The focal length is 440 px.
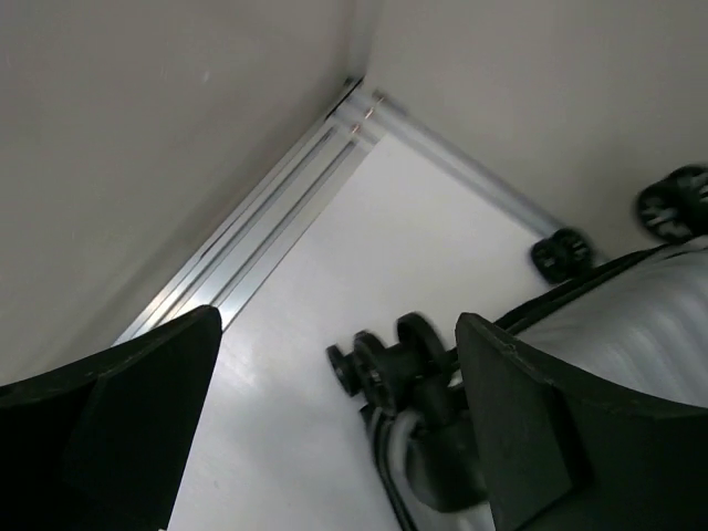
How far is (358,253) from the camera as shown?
1.603 ft

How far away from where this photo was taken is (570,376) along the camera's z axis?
0.087m

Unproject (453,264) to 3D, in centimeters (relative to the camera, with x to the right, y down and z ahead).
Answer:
(11.4, -0.6, 50.1)

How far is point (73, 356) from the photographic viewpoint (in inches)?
16.23

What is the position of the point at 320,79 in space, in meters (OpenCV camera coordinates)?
(-0.039, -0.217, 0.493)

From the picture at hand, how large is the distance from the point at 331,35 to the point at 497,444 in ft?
1.473

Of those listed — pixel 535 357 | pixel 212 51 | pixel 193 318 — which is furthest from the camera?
pixel 212 51

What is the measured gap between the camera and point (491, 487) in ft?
0.364

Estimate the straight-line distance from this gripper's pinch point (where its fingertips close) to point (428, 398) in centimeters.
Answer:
14.2

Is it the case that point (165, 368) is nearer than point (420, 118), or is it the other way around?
point (165, 368)

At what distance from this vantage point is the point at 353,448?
42.8 centimetres

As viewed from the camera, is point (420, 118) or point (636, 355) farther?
point (420, 118)

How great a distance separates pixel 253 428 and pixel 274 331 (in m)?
0.096

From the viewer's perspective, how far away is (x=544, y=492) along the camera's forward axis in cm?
8.0

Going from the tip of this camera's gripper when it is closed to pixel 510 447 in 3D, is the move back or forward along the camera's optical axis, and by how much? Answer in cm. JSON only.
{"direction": "back", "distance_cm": 5.2}

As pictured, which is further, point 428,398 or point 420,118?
point 420,118

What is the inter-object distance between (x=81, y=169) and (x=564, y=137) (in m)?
0.442

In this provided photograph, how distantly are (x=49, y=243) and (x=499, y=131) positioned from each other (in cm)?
45.4

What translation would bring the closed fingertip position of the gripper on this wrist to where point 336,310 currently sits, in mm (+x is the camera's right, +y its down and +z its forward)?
(-12, 27, 317)

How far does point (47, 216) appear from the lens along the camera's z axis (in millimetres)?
269

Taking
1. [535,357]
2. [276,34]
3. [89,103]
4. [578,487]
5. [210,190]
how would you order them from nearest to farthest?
[578,487]
[535,357]
[89,103]
[276,34]
[210,190]

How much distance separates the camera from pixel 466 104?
50.5cm

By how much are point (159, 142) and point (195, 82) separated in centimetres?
5.1

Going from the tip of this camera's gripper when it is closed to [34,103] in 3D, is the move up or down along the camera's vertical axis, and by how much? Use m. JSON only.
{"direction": "up", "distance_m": 0.099}

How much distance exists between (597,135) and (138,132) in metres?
0.415

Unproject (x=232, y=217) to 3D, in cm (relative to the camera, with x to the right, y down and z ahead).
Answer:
(-14.0, -6.1, 50.2)

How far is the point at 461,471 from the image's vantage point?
249mm
